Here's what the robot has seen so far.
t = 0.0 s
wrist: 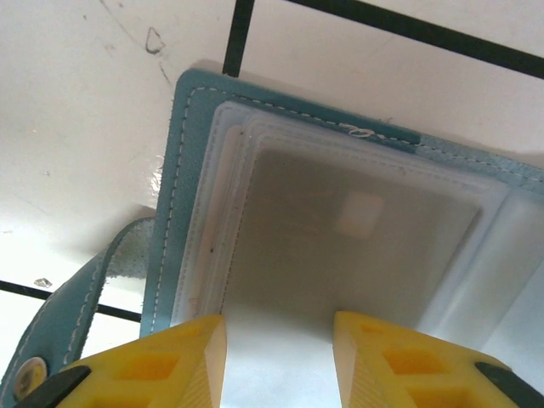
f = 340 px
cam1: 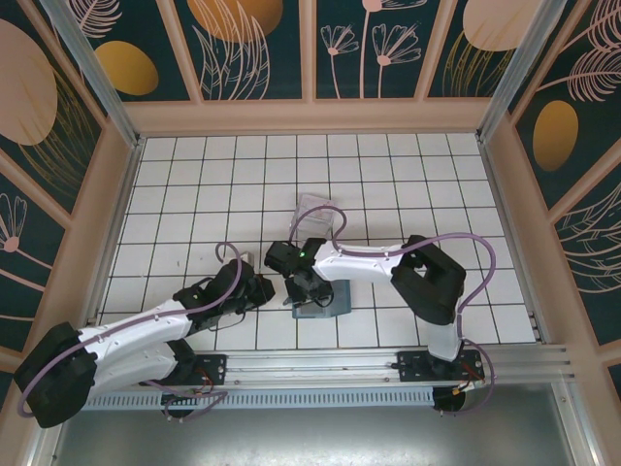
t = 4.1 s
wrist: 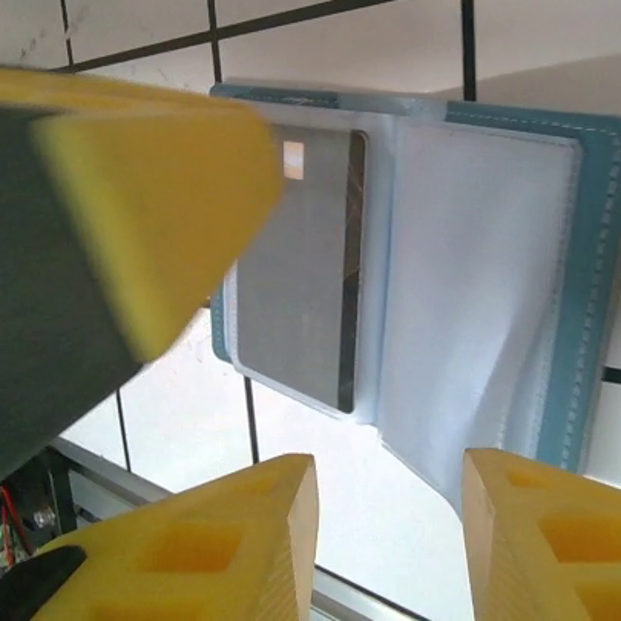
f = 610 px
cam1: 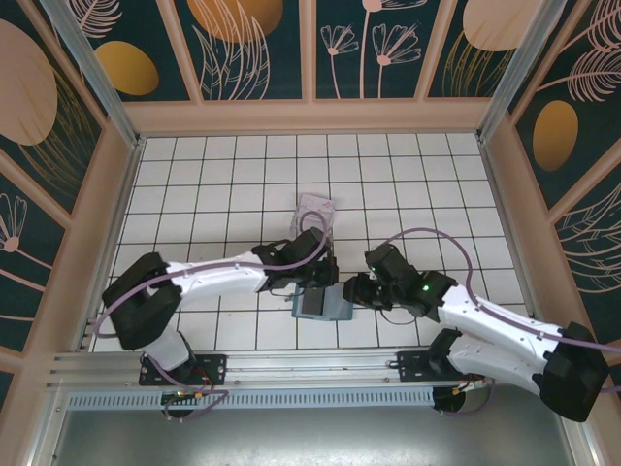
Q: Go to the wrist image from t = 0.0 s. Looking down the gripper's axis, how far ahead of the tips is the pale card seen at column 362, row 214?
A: 0.8 cm
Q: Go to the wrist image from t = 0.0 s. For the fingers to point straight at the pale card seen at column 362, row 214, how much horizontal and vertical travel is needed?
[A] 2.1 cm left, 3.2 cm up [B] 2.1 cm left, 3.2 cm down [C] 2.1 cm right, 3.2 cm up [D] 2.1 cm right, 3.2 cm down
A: [C]
